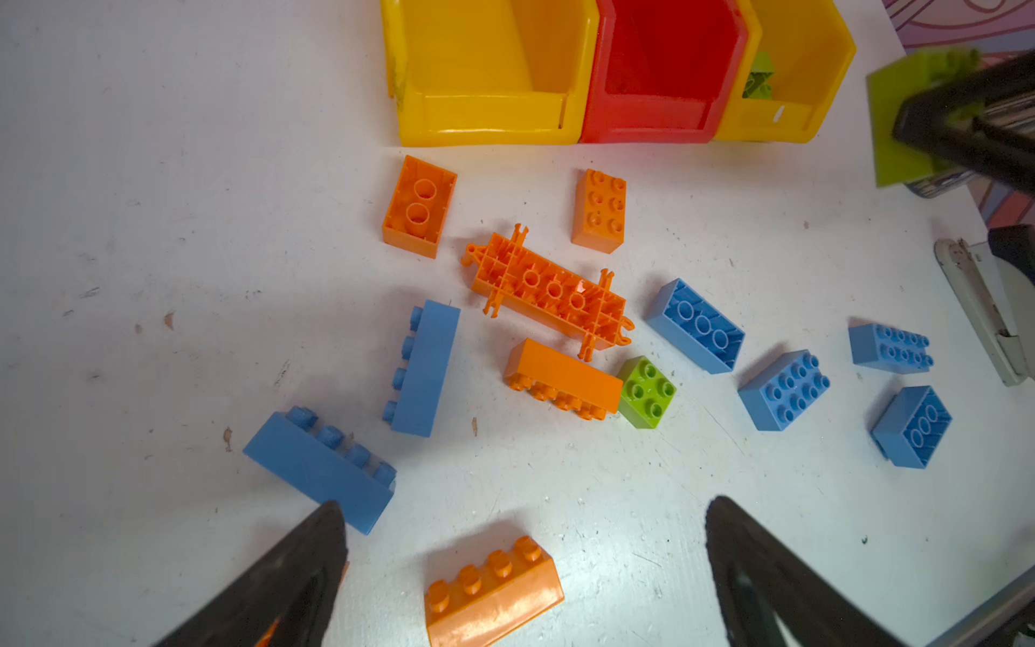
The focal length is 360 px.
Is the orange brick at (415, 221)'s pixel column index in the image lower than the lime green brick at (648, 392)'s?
yes
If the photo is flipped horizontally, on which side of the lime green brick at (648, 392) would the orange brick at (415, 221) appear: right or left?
right
